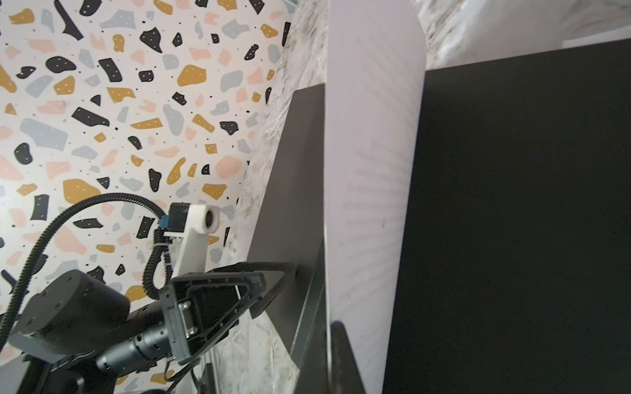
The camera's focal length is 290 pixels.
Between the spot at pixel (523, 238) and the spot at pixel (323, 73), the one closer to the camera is the spot at pixel (523, 238).
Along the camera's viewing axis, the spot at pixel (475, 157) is 19 cm out.
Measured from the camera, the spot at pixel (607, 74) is 13 cm away.
